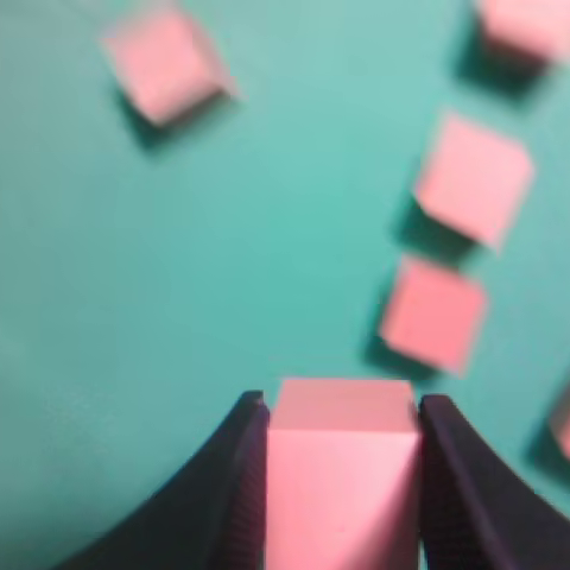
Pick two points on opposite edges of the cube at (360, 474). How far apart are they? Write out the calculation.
Real size ≈ 2.8 cm
Endpoints: (267, 473), (418, 476)
Size in pixels = sqrt((418 - 267)^2 + (476 - 473)^2) = 151 px
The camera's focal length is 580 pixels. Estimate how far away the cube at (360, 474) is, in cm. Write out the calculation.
Depth = focal length * real size / size in pixels = 580 * 2.8 / 151 = 10.8 cm
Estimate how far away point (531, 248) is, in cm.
22.6
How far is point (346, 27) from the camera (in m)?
0.229
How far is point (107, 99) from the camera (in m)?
0.250
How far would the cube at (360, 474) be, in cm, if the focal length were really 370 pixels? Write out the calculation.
Depth = focal length * real size / size in pixels = 370 * 2.8 / 151 = 6.9 cm
